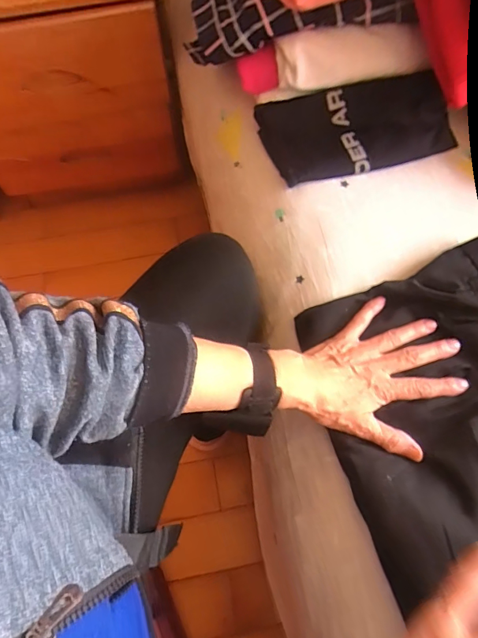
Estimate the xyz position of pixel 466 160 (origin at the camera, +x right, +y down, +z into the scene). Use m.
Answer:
(0.296, -0.206, 0.561)

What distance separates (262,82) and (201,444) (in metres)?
0.588

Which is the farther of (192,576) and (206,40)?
(192,576)

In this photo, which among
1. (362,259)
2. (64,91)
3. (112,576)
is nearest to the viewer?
(112,576)

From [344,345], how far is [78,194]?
782mm

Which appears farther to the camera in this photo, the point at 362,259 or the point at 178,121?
the point at 178,121

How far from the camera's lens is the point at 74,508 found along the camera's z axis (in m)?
0.240

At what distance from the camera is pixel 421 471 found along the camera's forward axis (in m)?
0.395

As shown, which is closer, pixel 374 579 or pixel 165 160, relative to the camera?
pixel 374 579

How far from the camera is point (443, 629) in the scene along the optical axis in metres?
0.278

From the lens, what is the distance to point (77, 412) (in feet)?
0.947

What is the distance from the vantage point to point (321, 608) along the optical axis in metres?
0.407

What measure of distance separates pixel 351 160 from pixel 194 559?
66.3 cm

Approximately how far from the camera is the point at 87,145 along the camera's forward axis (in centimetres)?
82.4

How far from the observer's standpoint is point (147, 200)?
0.977 metres

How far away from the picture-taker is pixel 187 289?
44.3cm

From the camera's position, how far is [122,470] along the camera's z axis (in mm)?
367

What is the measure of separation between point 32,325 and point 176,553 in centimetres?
60.3

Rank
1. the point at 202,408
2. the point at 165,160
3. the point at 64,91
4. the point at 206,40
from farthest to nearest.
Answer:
1. the point at 165,160
2. the point at 64,91
3. the point at 206,40
4. the point at 202,408

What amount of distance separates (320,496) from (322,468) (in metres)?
0.026

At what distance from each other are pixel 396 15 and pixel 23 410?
22.67 inches

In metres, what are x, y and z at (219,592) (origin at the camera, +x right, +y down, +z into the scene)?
(-0.032, 0.447, 0.706)

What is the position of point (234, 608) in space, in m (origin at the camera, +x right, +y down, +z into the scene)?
(-0.008, 0.467, 0.697)
